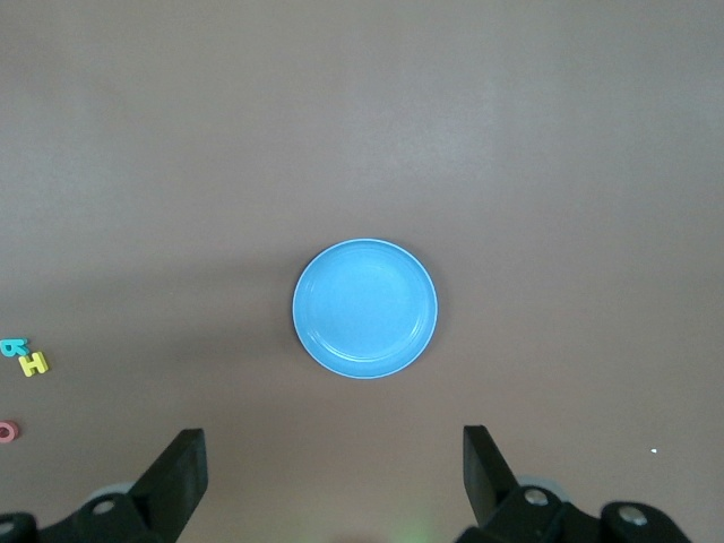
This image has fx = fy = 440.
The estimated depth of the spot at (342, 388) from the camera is 0.64m.
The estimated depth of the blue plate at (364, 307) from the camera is 0.62m.
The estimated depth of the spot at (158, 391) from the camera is 0.64m.
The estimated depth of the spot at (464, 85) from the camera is 0.56m.
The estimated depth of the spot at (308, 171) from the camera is 0.59m.
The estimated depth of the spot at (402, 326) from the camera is 0.62m.
